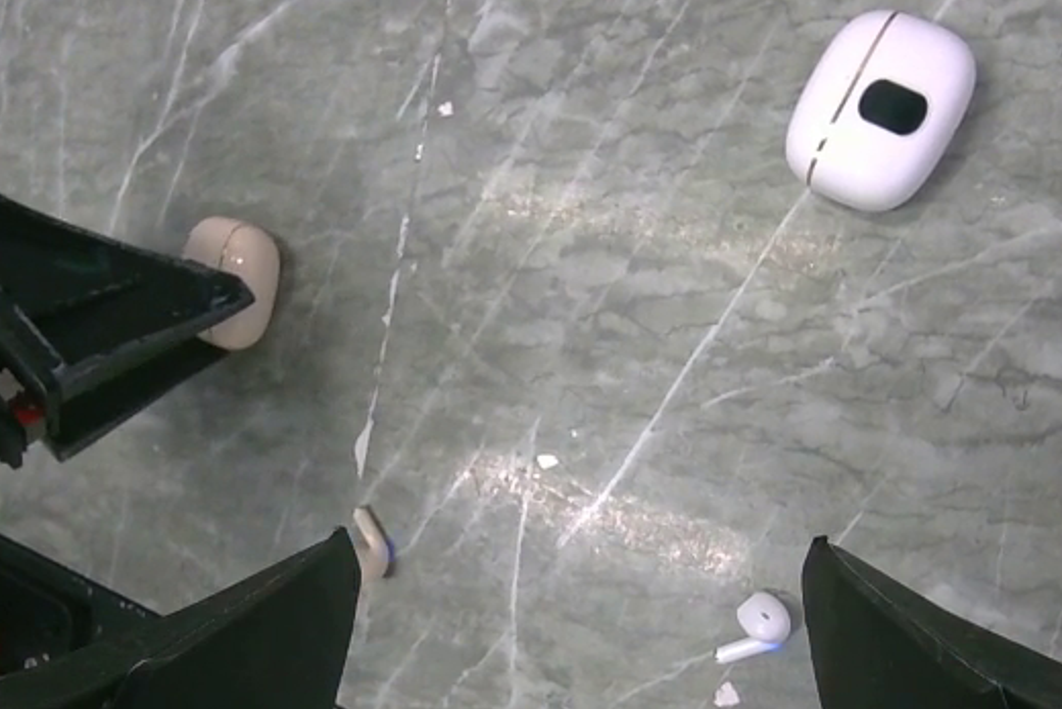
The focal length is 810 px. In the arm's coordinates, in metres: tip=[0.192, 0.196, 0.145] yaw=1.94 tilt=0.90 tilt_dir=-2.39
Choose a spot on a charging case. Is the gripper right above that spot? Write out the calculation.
Charging case: pixel (887, 95)
Spot straight below the gripper: (762, 491)
Gap right in the image ≈ 0.041 m
Gap up in the image ≈ 0.116 m
Image right, in the arm's axes = (cos(yaw), sin(yaw)) = (cos(1.94), sin(1.94)) = (-0.361, 0.933)
Image up, in the arm's axes = (-sin(yaw), cos(yaw)) = (-0.933, -0.361)
Move = gap right × image right + gap up × image up = 0.041 × (-0.361, 0.933) + 0.116 × (-0.933, -0.361) = (-0.123, -0.004) m
Target = tip + move = (0.192, 0.196) + (-0.123, -0.004) = (0.069, 0.192) m
Length of the move = √((-0.123)² + (-0.004)²) = 0.123 m
Lined up (within 0.02 m)? 0.123 ≥ 0.02, so no
